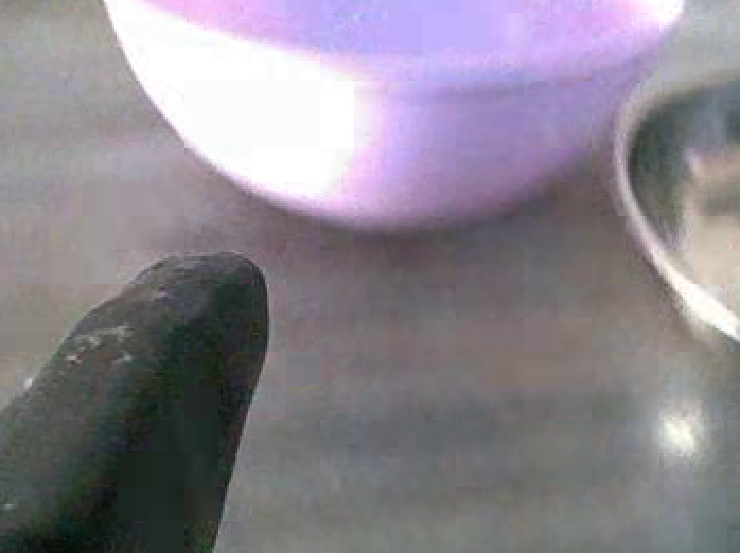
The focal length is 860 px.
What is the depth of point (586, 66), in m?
0.16
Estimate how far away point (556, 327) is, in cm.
19.3
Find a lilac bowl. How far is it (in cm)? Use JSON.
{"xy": [393, 43], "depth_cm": 25.3}
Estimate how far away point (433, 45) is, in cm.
25.3
